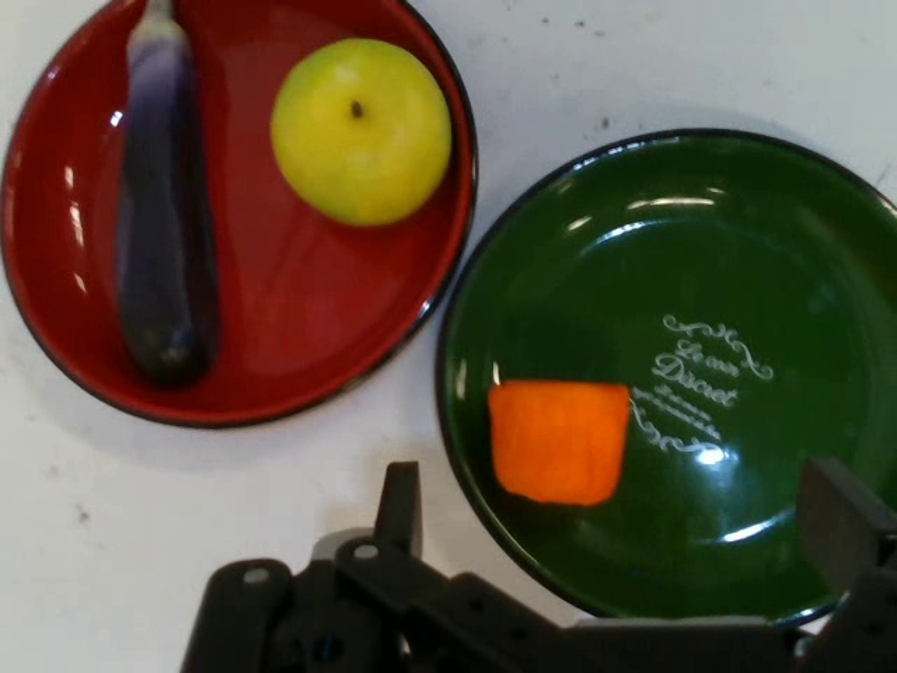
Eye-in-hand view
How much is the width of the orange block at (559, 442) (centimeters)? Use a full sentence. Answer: To fit around the orange block at (559, 442), the fingers should spread 5.6 cm.
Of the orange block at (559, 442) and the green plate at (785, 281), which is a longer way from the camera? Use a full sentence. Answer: Given the orange block at (559, 442) and the green plate at (785, 281), the farther one from the lens is the green plate.
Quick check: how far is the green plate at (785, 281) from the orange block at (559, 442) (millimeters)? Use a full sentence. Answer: The real-world distance between the green plate at (785, 281) and the orange block at (559, 442) is approximately 143 mm.
